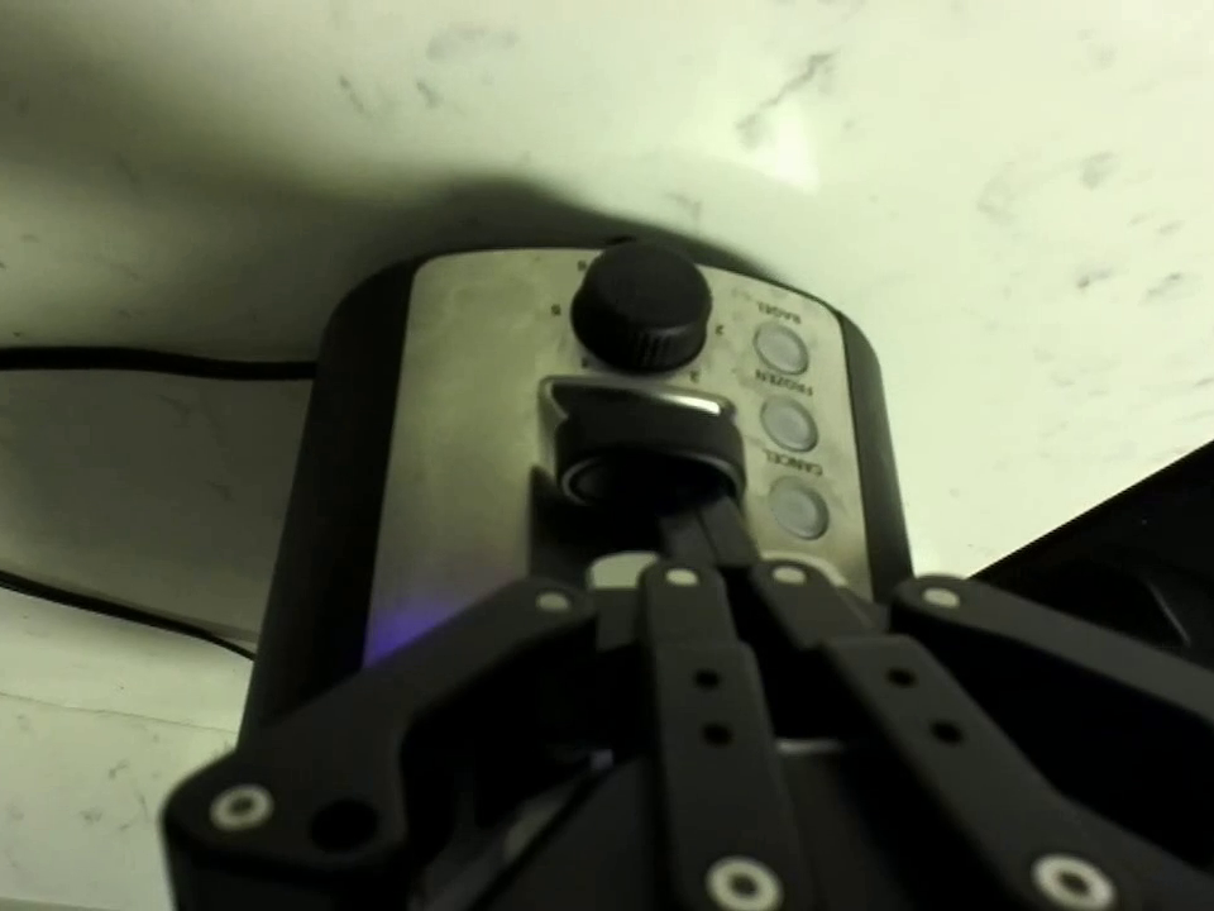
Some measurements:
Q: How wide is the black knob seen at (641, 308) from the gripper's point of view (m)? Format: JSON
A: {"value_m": 0.028}
